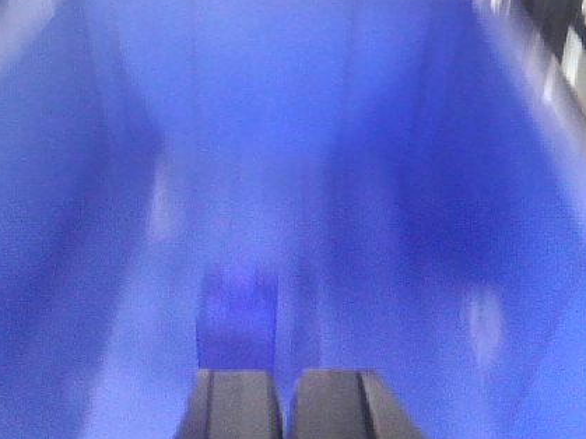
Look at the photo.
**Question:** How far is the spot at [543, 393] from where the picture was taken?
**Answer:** 355 mm

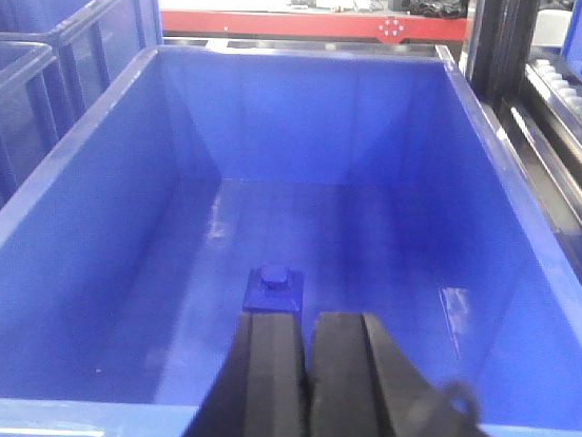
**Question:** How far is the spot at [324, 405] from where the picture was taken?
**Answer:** 83 mm

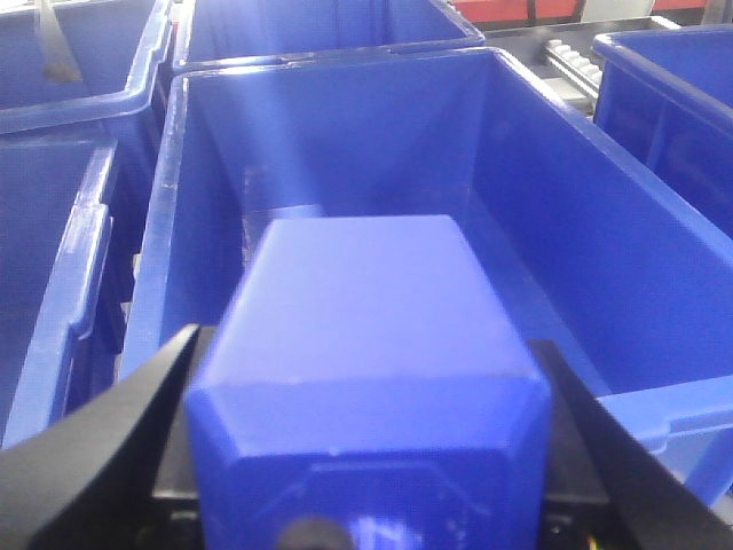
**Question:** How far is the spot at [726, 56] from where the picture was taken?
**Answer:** 658 mm

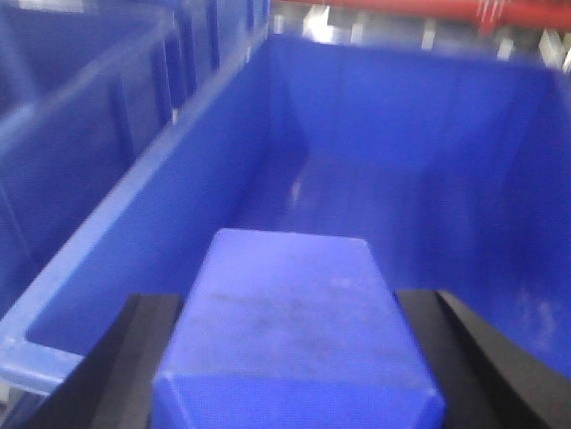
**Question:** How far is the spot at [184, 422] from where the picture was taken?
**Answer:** 64 mm

